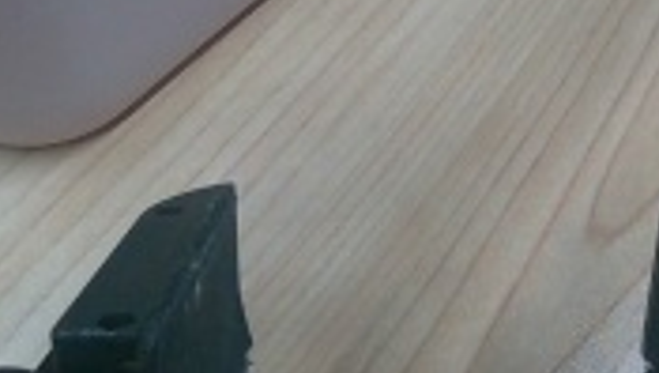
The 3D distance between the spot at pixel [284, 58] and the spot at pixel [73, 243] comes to 52 millimetres.
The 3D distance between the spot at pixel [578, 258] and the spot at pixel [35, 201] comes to 93 millimetres.
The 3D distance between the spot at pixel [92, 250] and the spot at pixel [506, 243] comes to 69 millimetres.
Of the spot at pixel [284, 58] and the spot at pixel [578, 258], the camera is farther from the spot at pixel [284, 58].
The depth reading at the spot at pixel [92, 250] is 138 millimetres.
